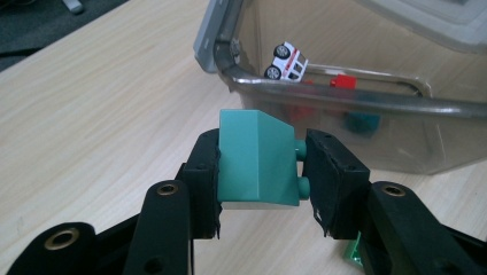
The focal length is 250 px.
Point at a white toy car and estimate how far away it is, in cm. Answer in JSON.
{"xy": [286, 69], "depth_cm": 25.6}
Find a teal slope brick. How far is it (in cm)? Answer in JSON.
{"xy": [259, 146], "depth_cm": 8.8}
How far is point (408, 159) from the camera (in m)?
0.211
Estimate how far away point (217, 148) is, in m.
0.088
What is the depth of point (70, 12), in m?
1.385
